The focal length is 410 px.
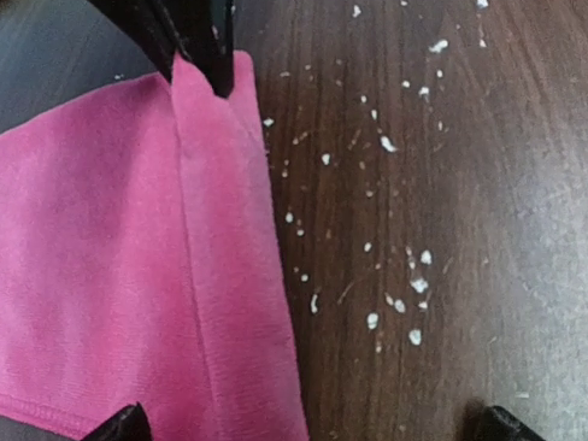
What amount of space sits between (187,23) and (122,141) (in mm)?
68

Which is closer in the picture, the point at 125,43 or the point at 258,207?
the point at 258,207

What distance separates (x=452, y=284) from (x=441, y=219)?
0.066 feet

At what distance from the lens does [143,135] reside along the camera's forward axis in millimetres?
154

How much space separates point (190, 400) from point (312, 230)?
0.07 m

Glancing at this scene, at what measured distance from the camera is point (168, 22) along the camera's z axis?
0.11m

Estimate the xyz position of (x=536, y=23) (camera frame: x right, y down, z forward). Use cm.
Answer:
(9.4, -7.7, 12.6)

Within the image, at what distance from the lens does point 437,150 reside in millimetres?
123

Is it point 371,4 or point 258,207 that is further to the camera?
point 371,4

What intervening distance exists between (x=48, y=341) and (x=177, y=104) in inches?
4.21

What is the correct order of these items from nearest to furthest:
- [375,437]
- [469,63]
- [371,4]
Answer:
[375,437] → [469,63] → [371,4]

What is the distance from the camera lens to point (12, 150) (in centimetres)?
18.5

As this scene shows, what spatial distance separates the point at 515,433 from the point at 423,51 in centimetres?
12.9

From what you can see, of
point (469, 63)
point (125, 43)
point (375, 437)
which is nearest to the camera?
point (375, 437)

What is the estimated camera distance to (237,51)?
158 mm

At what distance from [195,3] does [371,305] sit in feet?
0.33

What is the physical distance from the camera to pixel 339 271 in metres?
0.12

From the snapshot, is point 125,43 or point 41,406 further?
point 125,43

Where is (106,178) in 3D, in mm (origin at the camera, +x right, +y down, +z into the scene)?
(-77, -17, 154)

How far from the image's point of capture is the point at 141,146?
15.3cm

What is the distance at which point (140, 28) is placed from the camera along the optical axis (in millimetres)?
110

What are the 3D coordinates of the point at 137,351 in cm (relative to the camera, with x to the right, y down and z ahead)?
(-5.2, 4.3, 12.4)

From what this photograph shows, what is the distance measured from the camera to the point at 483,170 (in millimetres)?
116
